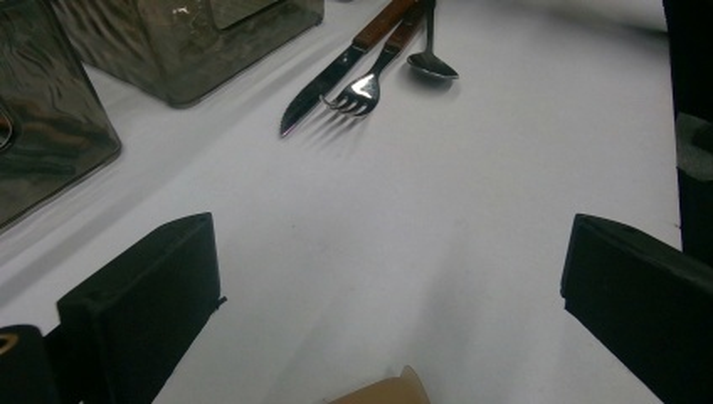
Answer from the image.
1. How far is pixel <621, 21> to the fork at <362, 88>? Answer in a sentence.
The Euclidean distance from pixel <621, 21> to the fork at <362, 88> measures 285 mm.
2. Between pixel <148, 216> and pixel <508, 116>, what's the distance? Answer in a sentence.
The direct distance between pixel <148, 216> and pixel <508, 116> works out to 208 mm.
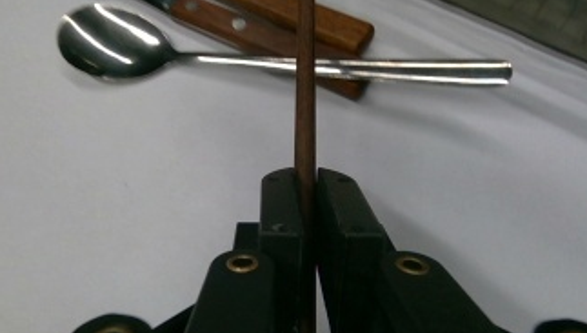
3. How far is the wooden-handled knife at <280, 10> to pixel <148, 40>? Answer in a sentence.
The Euclidean distance from the wooden-handled knife at <280, 10> to pixel <148, 40> measures 60 mm.
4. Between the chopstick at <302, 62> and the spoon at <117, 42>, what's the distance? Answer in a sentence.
The direct distance between the chopstick at <302, 62> and the spoon at <117, 42> works out to 102 mm.
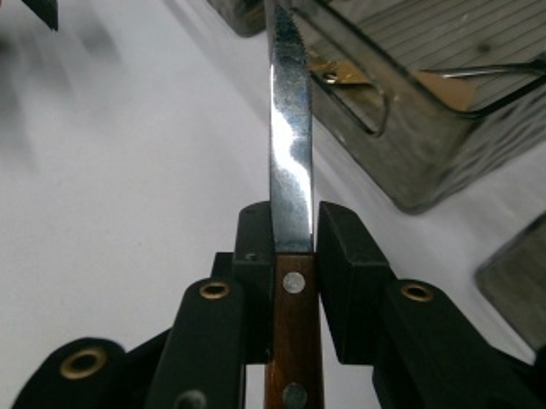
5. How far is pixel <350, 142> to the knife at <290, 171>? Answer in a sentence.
The Euclidean distance from pixel <350, 142> to the knife at <290, 171> measures 122 mm.
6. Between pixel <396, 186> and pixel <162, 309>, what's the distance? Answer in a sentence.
The direct distance between pixel <396, 186> and pixel <162, 309> works out to 134 mm.
